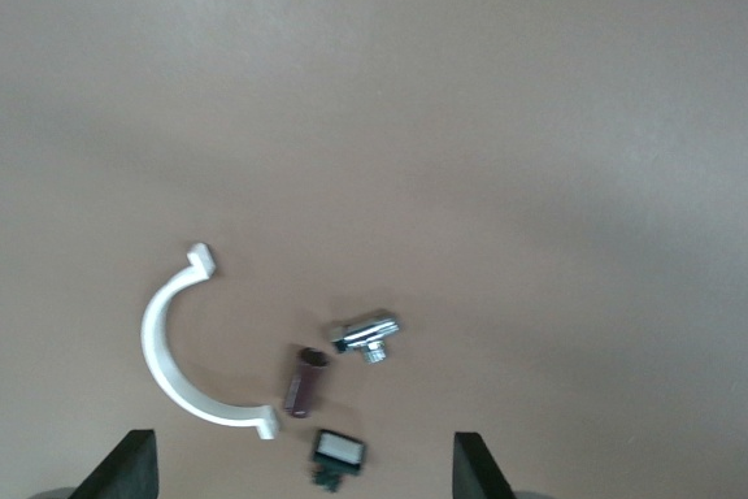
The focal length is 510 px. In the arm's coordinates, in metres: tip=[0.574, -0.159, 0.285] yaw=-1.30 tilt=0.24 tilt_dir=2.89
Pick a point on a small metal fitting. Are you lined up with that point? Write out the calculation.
Small metal fitting: at (365, 334)
Going straight down, the gripper lands at: (363, 244)
Error right in the image ≈ 0.002 m
Error up in the image ≈ -0.078 m
Image right, in the arm's axes = (cos(yaw), sin(yaw)) = (cos(-1.30), sin(-1.30)) = (0.267, -0.964)
Image up, in the arm's axes = (-sin(yaw), cos(yaw)) = (0.964, 0.267)
Move = error right × image right + error up × image up = 0.002 × (0.267, -0.964) + (-0.078) × (0.964, 0.267) = (-0.075, -0.023) m
New position = tip + move = (0.574, -0.159) + (-0.075, -0.023) = (0.499, -0.182) m
Length of the move = √((-0.075)² + (-0.023)²) = 0.078 m
Lined up (within 0.02 m)? 0.078 ≥ 0.02, so no
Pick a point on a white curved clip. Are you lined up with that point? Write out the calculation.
White curved clip: at (166, 373)
Going straight down, the gripper lands at: (363, 244)
Error right in the image ≈ -0.192 m
Error up in the image ≈ -0.128 m
Image right, in the arm's axes = (cos(yaw), sin(yaw)) = (cos(-1.30), sin(-1.30)) = (0.267, -0.964)
Image up, in the arm's axes = (-sin(yaw), cos(yaw)) = (0.964, 0.267)
Move = error right × image right + error up × image up = -0.192 × (0.267, -0.964) + (-0.128) × (0.964, 0.267) = (-0.175, 0.151) m
New position = tip + move = (0.574, -0.159) + (-0.175, 0.151) = (0.399, -0.008) m
Length of the move = √((-0.175)² + 0.151²) = 0.231 m
Lined up (within 0.02 m)? 0.231 ≥ 0.02, so no
